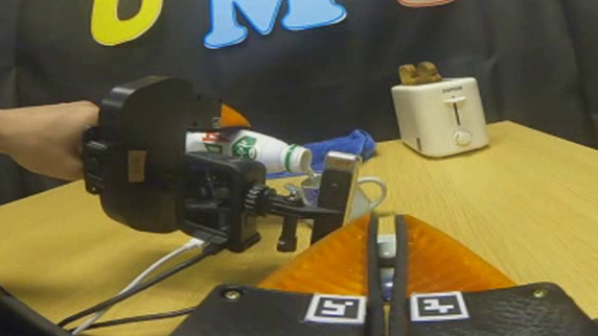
Input: Given 0.3 meters, is the point at (542,145) nearer the camera than that? Return a boolean.
Output: False
Input: between the point at (441,80) and the point at (291,18) which is further from camera
Answer in a sentence.
Output: Comparing the point at (291,18) and the point at (441,80), the more distant object is the point at (291,18).
Input: From where this photo was taken, how far away is the point at (459,116) (metres)? Answer in a sentence.
Output: The photo places the point at (459,116) at a depth of 0.501 meters.
Input: Find the distance between the point at (291,18) and the point at (495,12). Answer in metres. Answer in a sentence.
Output: The actual distance between the point at (291,18) and the point at (495,12) is close to 0.508 meters.
